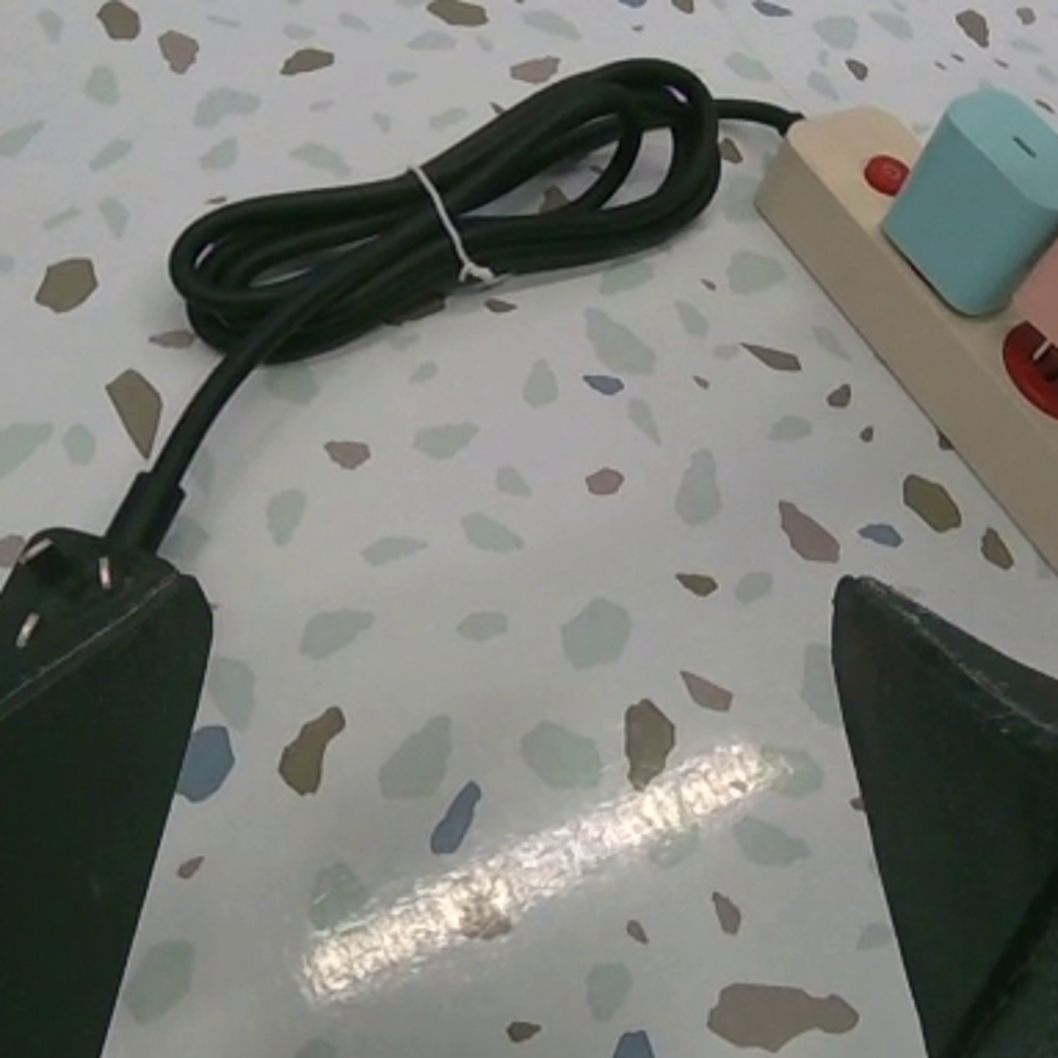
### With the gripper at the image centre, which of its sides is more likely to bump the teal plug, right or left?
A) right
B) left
A

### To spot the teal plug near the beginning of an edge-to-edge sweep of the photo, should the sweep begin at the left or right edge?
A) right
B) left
A

